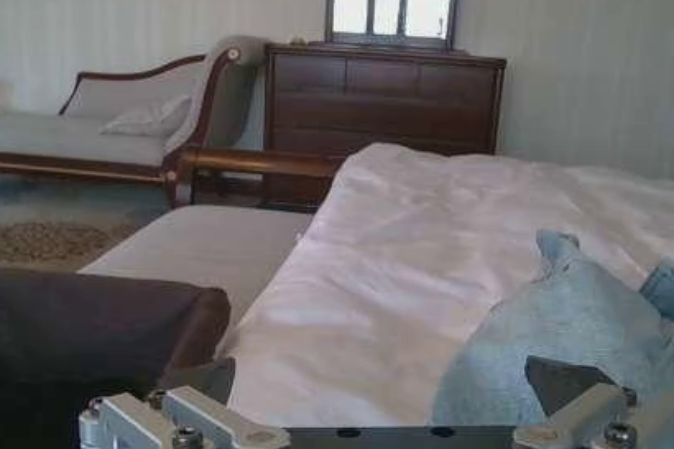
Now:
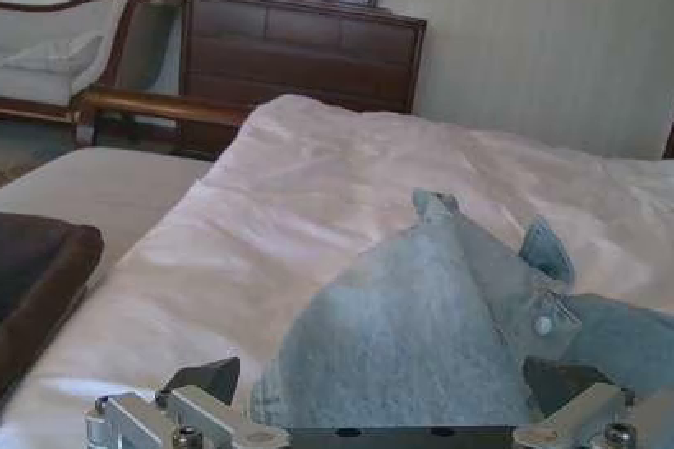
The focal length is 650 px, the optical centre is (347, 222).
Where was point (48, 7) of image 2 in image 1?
[141, 74]
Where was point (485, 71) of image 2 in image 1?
[568, 105]
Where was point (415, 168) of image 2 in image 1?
[517, 211]
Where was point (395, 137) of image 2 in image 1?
[490, 179]
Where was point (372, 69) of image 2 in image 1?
[452, 112]
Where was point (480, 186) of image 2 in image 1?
[590, 226]
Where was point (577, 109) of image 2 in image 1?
[669, 137]
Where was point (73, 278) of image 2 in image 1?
[208, 342]
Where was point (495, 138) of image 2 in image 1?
[593, 175]
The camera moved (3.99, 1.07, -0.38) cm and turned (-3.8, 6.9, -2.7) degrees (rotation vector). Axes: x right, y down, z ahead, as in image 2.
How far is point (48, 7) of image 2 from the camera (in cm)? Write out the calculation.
In image 1: (141, 74)
Lens distortion: small
Without the rotation = (141, 74) rotated by (3.8, -6.9, 2.7) degrees = (55, 7)
Disparity in x = 55 - 48 = 7 px, too small to triangulate
Estimated depth ≈ 341.8 cm
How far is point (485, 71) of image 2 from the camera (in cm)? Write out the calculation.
In image 1: (568, 105)
Lens distortion: small
Without the rotation = (568, 105) rotated by (3.8, -6.9, 2.7) degrees = (492, 73)
Disparity in x = 492 - 485 = 7 px, too small to triangulate
Estimated depth ≈ 365.8 cm
